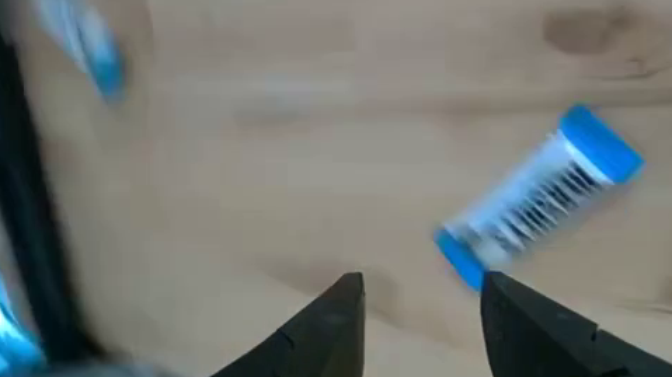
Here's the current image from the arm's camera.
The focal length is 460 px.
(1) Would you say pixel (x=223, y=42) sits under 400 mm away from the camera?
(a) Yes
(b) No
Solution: a
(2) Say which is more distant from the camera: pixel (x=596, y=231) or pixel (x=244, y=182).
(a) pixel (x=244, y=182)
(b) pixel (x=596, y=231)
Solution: a
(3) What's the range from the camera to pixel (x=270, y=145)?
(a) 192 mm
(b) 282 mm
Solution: b
